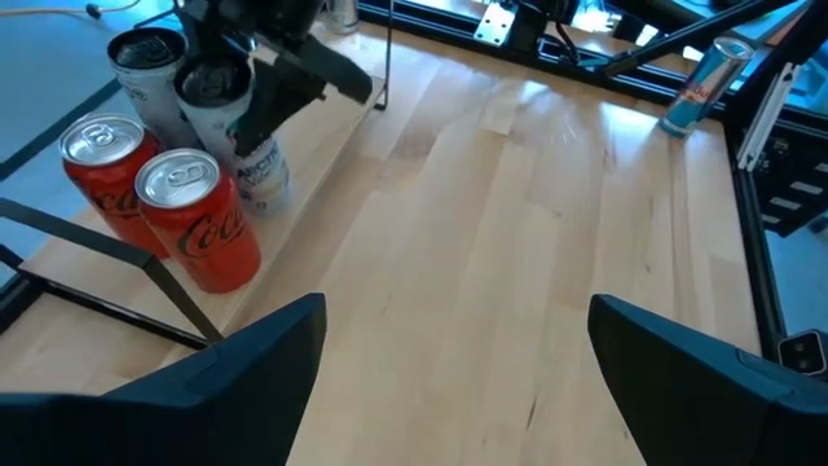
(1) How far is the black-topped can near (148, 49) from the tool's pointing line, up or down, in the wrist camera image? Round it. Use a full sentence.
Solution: Looking through the wrist camera, the vertical separation between the gripper's forward line and the black-topped can near (148, 49) is 8 cm up.
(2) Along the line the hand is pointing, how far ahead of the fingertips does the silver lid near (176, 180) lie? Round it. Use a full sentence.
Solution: The fingertips would draw even with the silver lid near (176, 180) after a forward move of 19 cm.
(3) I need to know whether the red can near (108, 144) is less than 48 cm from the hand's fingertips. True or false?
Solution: true
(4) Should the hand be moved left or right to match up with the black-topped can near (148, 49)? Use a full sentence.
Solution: To line up with the black-topped can near (148, 49), the gripper must shift left.
